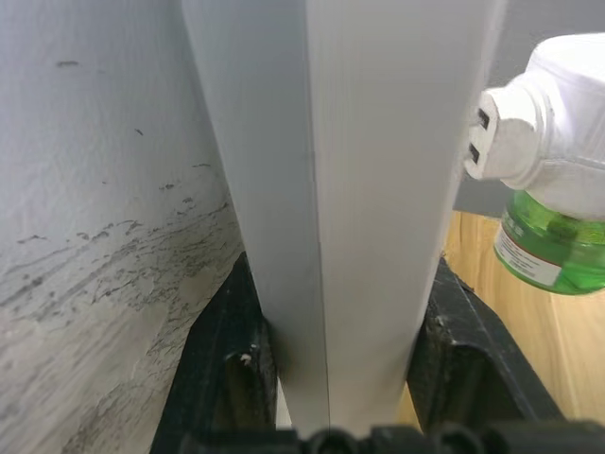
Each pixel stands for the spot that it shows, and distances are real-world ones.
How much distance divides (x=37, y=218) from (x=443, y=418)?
0.077 meters

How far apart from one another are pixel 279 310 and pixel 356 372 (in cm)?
2.1

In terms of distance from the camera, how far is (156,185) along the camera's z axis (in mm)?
75

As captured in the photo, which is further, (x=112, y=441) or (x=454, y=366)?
(x=112, y=441)

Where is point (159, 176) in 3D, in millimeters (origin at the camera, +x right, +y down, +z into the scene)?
(-29, -9, 75)

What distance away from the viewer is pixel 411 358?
7.3cm

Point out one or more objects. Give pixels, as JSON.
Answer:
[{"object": "green liquid bottle", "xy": [554, 249]}]

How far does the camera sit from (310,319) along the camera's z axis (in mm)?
63

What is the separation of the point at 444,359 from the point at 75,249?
67 mm

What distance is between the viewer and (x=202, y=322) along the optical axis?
67 millimetres

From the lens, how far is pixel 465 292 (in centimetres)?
6.9

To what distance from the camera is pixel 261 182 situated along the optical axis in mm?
53

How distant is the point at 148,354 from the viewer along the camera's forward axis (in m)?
0.089

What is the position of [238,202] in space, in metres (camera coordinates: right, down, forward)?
(-0.009, -0.003, 0.056)

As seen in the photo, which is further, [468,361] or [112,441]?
[112,441]

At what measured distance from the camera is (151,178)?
0.074m

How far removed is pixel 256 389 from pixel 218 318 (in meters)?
0.014
